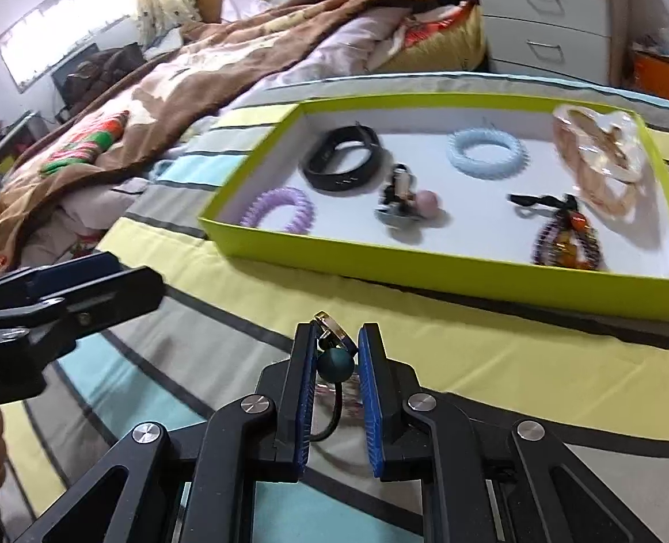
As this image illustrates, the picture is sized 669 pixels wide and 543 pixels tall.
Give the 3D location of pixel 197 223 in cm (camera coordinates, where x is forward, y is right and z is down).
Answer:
(26.9, -11.1, -3.8)

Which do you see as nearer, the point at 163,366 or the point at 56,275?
the point at 56,275

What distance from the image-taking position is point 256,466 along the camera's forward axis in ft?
0.22

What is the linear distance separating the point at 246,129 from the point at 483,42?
0.86 metres

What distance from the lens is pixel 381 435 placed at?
72 mm

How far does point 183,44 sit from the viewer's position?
187.4 cm

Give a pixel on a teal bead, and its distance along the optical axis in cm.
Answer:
(335, 364), 11.4 cm

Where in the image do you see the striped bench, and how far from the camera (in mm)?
(538,338), 138 mm

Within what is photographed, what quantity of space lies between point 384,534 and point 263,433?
81 mm

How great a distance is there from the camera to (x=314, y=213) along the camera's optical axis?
0.23 metres

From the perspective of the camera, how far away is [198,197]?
0.29 metres

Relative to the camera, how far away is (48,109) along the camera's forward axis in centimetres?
170.2

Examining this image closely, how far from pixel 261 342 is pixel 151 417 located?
0.258 feet

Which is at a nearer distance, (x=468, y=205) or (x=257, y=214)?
(x=468, y=205)

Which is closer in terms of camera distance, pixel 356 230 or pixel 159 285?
pixel 159 285

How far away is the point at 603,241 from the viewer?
0.15 meters

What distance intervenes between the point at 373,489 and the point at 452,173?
18.9cm

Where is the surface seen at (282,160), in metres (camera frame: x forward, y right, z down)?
(0.275, -0.042, -0.090)

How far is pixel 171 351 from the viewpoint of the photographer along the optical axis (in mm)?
193
